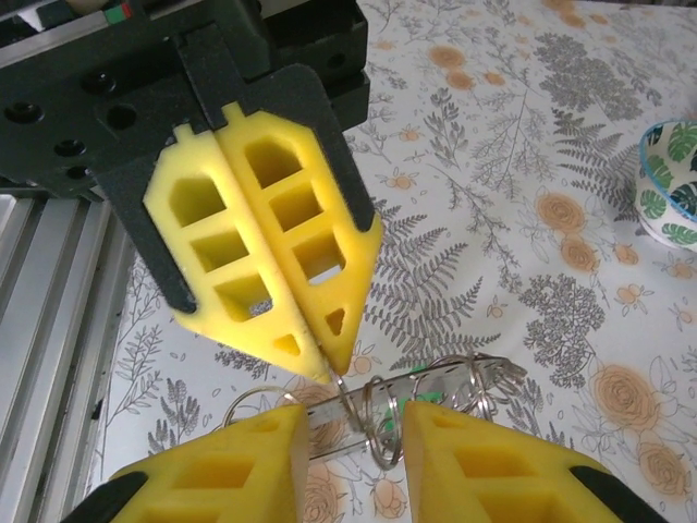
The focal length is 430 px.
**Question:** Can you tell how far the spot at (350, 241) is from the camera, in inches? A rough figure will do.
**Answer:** ~4 inches

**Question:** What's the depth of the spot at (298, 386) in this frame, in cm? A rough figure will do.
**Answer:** ~25 centimetres

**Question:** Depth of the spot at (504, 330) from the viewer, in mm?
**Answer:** ~280 millimetres

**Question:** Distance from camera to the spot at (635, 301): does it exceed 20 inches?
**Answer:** no

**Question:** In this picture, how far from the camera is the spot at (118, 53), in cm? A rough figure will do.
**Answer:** ~8 centimetres

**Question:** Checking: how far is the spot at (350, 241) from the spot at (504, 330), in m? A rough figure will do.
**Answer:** ~0.21 metres

